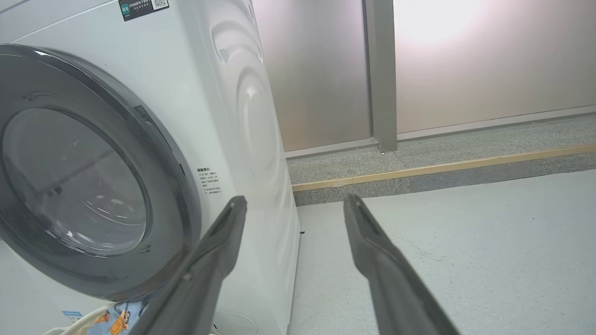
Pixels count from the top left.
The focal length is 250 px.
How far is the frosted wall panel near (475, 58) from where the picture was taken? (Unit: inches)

45.6 inches

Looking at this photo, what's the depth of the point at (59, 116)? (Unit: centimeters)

38.7 centimeters

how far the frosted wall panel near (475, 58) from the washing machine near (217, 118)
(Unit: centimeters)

132.6 centimeters

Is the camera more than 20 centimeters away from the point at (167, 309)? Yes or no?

No

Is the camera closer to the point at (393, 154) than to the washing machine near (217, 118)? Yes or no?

No

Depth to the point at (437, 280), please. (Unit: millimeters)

681 millimeters

